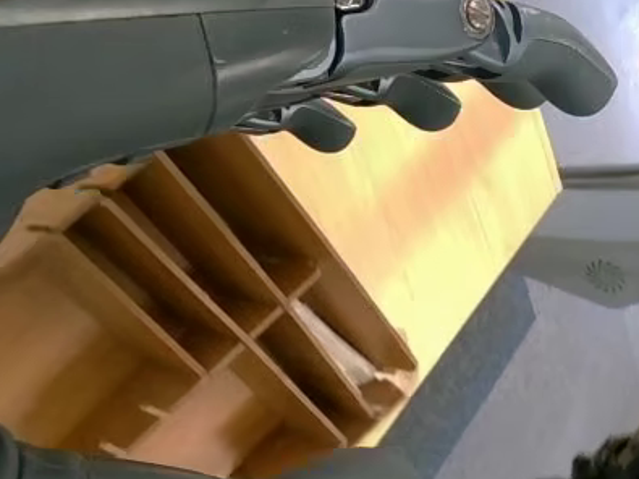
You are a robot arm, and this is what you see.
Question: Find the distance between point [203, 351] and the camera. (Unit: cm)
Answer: about 33.8 cm

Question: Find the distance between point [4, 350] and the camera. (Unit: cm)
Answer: about 33.3 cm

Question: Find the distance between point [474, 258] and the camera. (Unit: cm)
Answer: about 61.1 cm

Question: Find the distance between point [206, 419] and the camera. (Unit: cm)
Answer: about 39.2 cm

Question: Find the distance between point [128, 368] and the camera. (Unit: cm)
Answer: about 36.0 cm

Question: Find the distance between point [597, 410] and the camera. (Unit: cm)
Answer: about 196.2 cm

